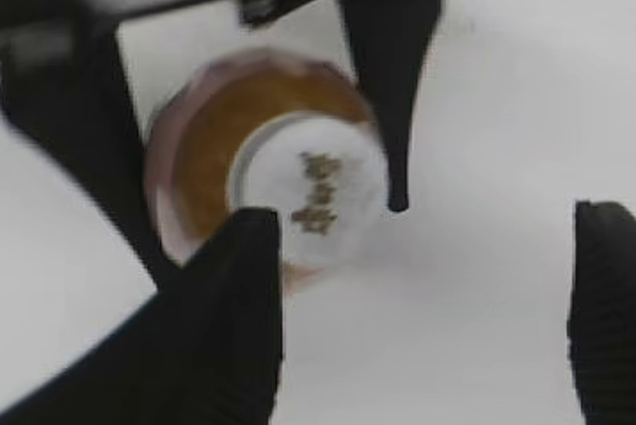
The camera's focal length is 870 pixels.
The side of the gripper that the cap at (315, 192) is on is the left.
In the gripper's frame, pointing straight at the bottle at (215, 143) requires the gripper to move down.
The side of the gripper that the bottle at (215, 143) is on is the left.
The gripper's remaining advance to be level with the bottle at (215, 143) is 0.091m.
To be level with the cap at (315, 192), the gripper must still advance 0.053m.
